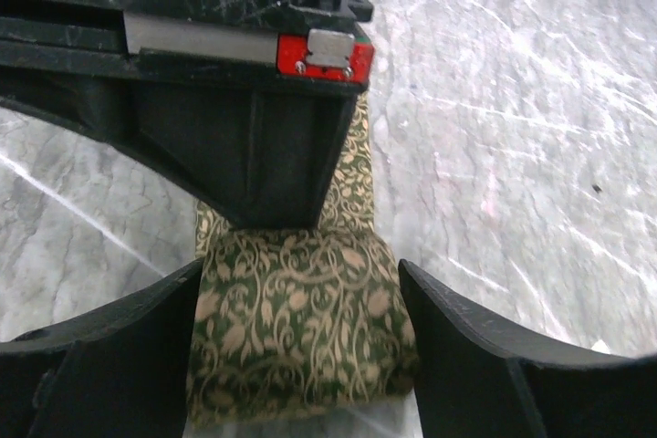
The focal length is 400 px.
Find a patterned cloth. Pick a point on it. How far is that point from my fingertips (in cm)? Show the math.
Where the fingertips would meet: at (306, 267), depth ~ 14.9 cm
Patterned cloth: at (303, 335), depth ~ 10.4 cm
Ahead = object depth - fingertip depth = 10.4 - 14.9 = -4.5 cm
Right of the fingertips ~ 0.1 cm
Down from the fingertips ~ 1.3 cm
Distance = sqrt(ahead**2 + right**2 + down**2) = sqrt((-4.5)**2 + 0.1**2 + 1.3**2) = 4.7 cm
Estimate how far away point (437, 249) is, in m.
0.177
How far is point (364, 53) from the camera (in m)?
0.080
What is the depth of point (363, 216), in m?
0.171
